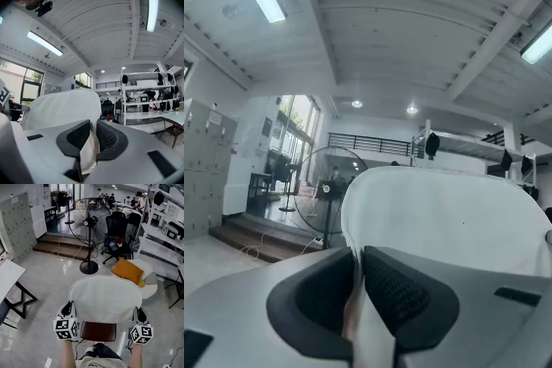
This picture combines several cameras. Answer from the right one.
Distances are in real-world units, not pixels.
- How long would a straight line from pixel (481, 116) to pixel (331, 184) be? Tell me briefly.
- Around 3.02m, point to point.
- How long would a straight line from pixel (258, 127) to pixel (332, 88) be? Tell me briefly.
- Around 2.15m, point to point.
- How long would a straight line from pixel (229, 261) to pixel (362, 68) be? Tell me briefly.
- Around 3.35m, point to point.
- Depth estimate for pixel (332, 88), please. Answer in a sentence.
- It's about 2.28m away.
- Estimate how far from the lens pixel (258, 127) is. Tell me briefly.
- About 2.90m.
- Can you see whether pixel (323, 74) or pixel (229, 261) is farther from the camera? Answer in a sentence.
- Pixel (323, 74) is more distant.
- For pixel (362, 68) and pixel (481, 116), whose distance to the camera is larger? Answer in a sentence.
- It would be pixel (481, 116).
